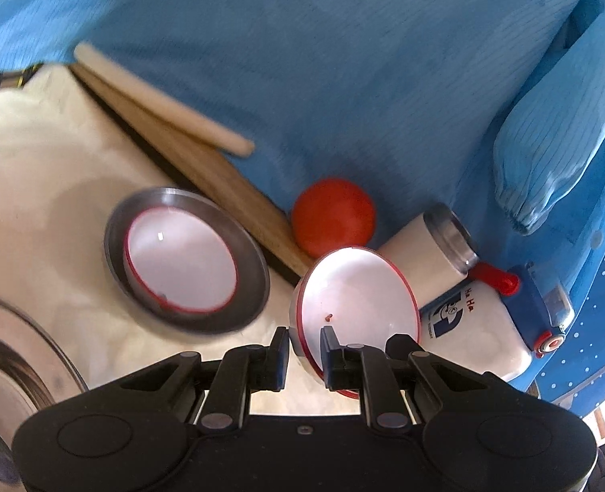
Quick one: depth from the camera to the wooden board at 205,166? Its depth is about 9.8 in.
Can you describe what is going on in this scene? A black two-fingered gripper is positioned at a white bowl with a red rim. Around it are a metal bowl holding another red-rimmed white bowl, a round red object, a beige cup-like container and a white bottle. Blue fabric covers the background, and wooden pieces lie along its edge.
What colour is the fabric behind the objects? The fabric is blue.
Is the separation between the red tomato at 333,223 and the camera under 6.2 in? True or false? false
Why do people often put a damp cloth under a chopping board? It stops the board from slipping while they cut.
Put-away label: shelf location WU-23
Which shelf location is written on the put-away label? Shelf location WU-23
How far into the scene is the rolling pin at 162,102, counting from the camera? It's about 9.0 in away.
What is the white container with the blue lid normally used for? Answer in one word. Drinking
